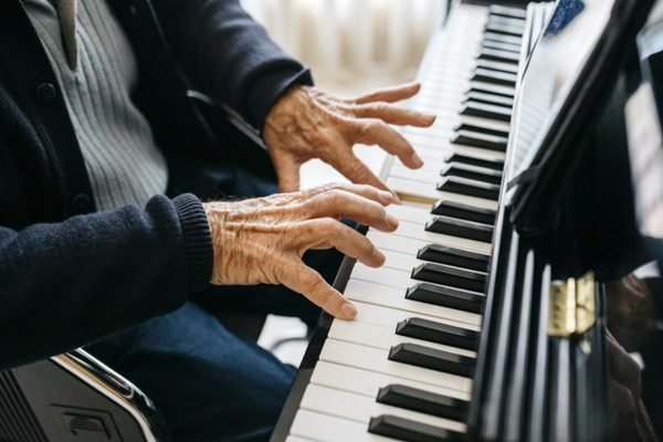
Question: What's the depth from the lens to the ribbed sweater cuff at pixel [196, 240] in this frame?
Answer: 98.8 cm

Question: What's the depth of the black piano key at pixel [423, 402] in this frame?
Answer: 93.5 cm

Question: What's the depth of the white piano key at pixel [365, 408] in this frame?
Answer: 93.7 cm

